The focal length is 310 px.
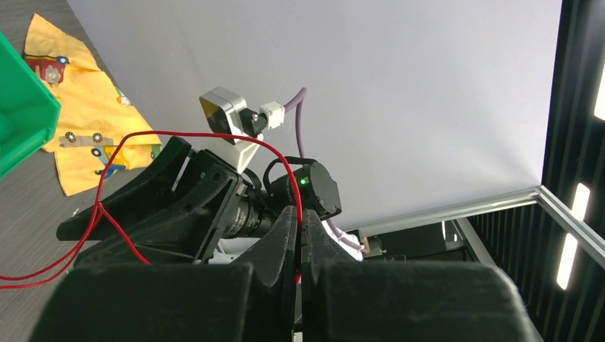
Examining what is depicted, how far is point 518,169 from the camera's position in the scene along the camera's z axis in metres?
0.828

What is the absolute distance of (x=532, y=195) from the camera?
85.5cm

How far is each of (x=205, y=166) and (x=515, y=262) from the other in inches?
200.97

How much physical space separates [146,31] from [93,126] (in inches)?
9.42

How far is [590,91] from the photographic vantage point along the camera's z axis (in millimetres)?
2344

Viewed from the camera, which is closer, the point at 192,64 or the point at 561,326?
the point at 192,64

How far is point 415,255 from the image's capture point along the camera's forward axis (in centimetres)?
113.8

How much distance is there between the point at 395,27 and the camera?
25.23 inches

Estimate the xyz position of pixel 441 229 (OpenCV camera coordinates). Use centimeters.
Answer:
(48.7, 20.6, 109.2)

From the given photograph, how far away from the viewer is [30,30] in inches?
19.70

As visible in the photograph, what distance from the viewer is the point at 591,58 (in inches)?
89.47

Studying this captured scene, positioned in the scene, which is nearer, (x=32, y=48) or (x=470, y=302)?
(x=470, y=302)

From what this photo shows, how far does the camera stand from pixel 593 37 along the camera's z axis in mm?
2216

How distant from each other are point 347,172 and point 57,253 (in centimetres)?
62.5

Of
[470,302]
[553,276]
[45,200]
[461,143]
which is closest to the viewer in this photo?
[470,302]

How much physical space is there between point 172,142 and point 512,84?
746mm

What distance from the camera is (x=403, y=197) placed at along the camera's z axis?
880 mm

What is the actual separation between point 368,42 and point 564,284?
160.22 inches

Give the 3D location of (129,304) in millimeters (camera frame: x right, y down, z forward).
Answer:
(-17, 13, 30)

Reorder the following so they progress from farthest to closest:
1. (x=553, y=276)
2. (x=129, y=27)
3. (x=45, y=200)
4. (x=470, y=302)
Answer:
(x=553, y=276), (x=129, y=27), (x=45, y=200), (x=470, y=302)

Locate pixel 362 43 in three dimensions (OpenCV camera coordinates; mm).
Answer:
(128, -270, 659)

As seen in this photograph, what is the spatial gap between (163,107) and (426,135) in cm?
64.0
